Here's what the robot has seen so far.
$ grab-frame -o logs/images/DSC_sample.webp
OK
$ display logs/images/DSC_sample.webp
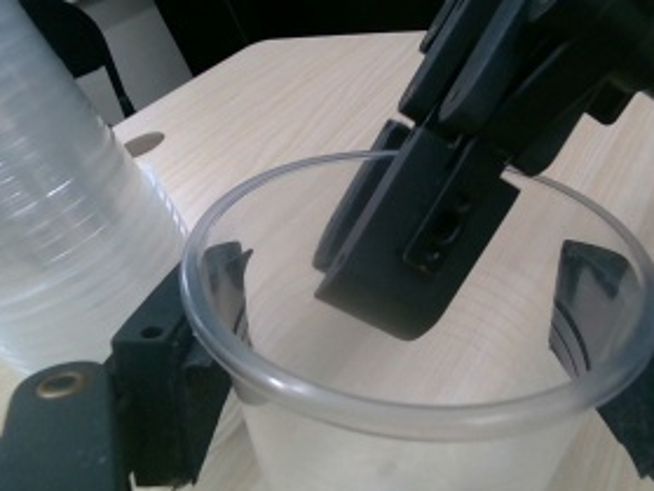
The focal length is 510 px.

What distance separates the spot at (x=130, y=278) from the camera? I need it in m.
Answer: About 0.156 meters.
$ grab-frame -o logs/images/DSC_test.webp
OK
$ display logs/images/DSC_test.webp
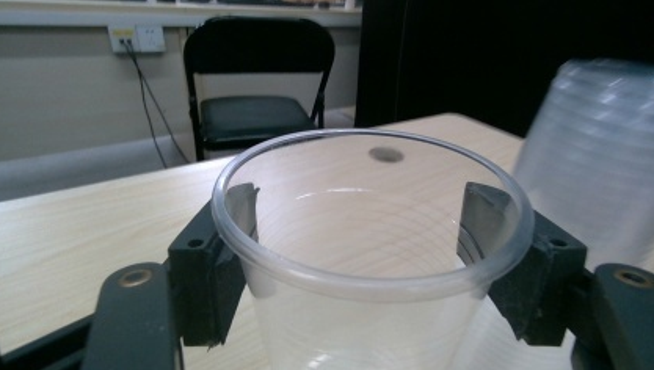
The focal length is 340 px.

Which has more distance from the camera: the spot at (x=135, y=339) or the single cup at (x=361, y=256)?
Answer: The more distant is the single cup at (x=361, y=256).
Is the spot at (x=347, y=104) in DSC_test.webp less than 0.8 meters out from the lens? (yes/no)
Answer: No
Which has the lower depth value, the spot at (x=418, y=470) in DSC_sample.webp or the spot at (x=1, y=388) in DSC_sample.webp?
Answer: The spot at (x=418, y=470) in DSC_sample.webp is the nearer one.
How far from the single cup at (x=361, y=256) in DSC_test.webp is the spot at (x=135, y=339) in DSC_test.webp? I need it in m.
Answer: That's roughly 0.115 meters.
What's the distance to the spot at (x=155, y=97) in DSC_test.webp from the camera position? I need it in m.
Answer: Somewhere near 1.291 meters.
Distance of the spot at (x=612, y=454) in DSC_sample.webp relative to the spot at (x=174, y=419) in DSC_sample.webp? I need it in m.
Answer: They're about 0.141 meters apart.
